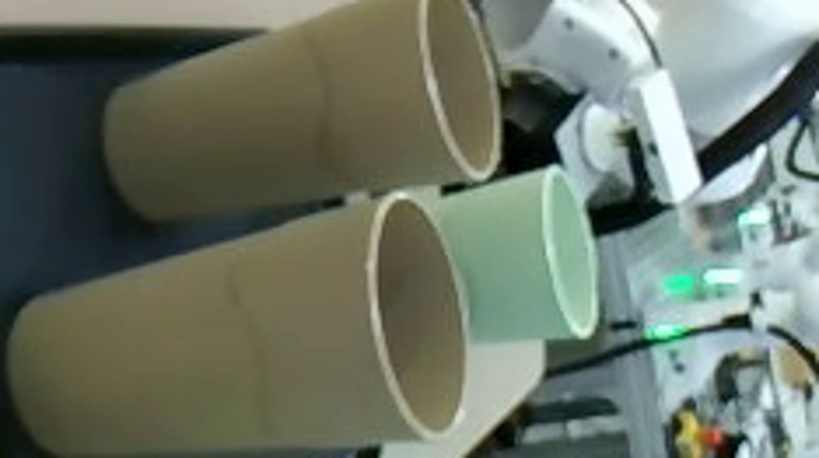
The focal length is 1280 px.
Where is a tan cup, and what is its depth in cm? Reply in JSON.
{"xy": [369, 96], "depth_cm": 48.2}
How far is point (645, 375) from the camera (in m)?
2.240
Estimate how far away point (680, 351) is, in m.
2.282
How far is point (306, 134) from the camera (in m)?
0.501
